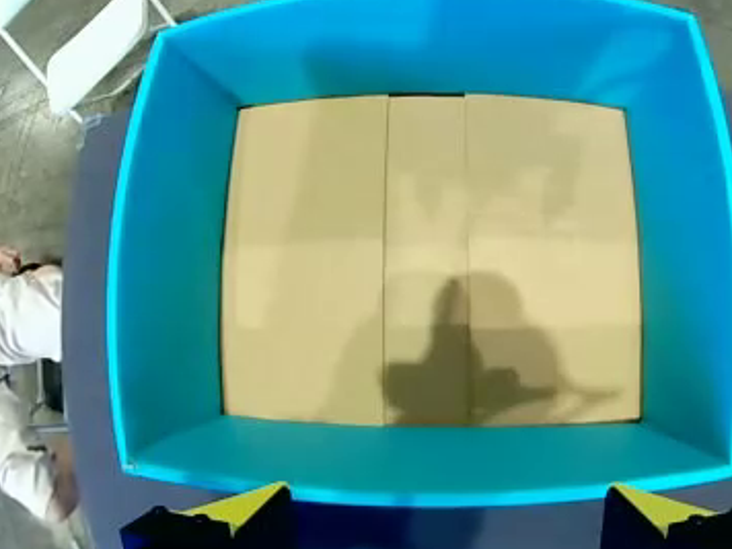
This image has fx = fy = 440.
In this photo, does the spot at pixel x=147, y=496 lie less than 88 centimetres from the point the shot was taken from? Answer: Yes.
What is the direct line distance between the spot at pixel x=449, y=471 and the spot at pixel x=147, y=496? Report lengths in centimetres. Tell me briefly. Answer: Going straight from the spot at pixel x=449, y=471 to the spot at pixel x=147, y=496 covers 33.8 centimetres.
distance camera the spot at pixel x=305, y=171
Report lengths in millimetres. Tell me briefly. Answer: In camera coordinates, the spot at pixel x=305, y=171 has a depth of 368 millimetres.
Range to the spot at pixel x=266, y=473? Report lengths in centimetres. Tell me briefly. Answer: The camera is separated from the spot at pixel x=266, y=473 by 22.0 centimetres.
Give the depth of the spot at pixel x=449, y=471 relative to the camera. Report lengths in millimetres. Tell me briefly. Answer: The spot at pixel x=449, y=471 has a depth from the camera of 219 millimetres.
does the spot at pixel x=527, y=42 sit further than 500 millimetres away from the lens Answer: No.
